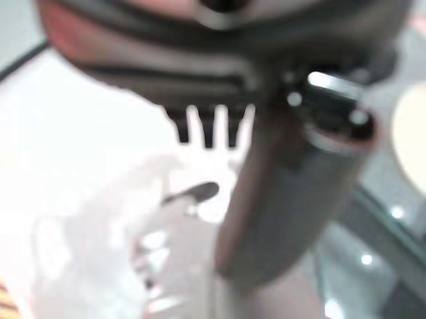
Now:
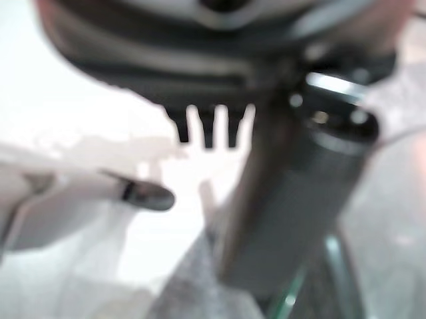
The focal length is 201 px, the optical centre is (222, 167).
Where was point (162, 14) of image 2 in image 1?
on the gripper
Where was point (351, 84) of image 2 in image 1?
on the gripper
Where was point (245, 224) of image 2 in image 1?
on the gripper
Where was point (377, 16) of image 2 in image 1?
on the gripper
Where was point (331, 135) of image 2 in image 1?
on the gripper
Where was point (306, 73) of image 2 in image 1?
on the gripper
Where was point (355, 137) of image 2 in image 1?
on the gripper
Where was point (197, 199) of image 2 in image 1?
hidden
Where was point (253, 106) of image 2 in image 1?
on the gripper
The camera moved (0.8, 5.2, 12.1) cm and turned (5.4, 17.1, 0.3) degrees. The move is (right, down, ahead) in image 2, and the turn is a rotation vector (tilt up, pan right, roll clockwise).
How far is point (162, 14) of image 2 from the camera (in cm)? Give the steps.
Same point in image 1: it moves with the camera, so can't triangulate
Depth by eye ≈ 3.8 cm
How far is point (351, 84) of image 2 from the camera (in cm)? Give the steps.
Same point in image 1: it moves with the camera, so can't triangulate
Depth by eye ≈ 4.9 cm
